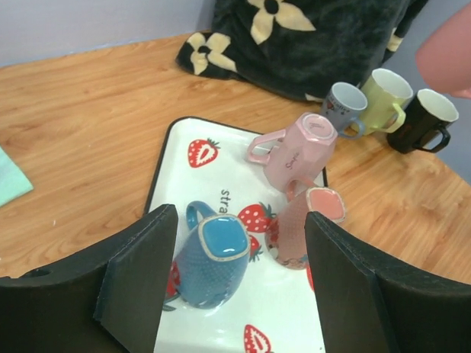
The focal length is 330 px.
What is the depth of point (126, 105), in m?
0.538
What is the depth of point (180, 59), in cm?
61.8
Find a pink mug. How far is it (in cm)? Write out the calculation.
Pixel: (297, 158)
Edges: (264, 168), (337, 132)
Size in the image = √((337 − 264)² + (168 − 132)²) = 81 px
Physical size ≈ 12.3 cm
Distance from the camera = focal length × physical size / size in the image = 330 × 12.3 / 81 = 50.1 cm
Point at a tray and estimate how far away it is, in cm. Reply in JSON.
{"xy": [266, 320], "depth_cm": 39.0}
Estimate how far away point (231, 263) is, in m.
0.313
